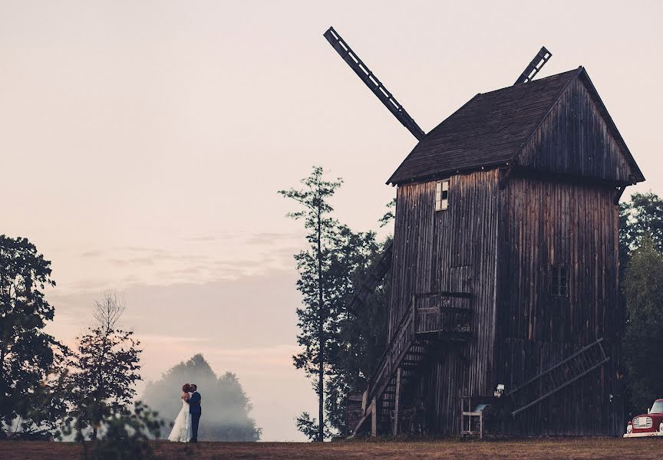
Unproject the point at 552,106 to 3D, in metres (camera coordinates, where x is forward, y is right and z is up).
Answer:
(40.78, 8.84, 4.95)

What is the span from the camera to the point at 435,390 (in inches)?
1625

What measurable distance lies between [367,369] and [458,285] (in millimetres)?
24924

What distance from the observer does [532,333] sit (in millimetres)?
39625

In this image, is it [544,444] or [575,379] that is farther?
[575,379]

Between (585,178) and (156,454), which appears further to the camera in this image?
(585,178)

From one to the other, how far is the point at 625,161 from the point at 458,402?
12.6 metres

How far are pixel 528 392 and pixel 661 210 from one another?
43384 millimetres

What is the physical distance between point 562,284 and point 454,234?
470 centimetres

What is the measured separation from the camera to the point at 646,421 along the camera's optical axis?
1478 inches

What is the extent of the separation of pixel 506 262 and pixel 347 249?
3095 cm

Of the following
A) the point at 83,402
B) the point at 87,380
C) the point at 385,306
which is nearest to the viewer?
the point at 83,402

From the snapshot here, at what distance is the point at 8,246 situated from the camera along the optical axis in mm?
55562

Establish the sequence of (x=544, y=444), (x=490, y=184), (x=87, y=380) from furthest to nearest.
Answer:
(x=87, y=380), (x=490, y=184), (x=544, y=444)

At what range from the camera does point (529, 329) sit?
39.6m

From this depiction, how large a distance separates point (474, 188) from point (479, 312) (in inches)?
194

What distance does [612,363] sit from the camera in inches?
1654

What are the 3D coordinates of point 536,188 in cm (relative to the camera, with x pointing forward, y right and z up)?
(4038, 809, 165)

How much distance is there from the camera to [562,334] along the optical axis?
4041 centimetres

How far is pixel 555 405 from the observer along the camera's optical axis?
3981 centimetres

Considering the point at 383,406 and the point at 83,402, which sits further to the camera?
the point at 383,406

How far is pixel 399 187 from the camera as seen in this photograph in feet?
147

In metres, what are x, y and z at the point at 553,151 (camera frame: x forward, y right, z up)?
(40.59, 8.83, 3.13)
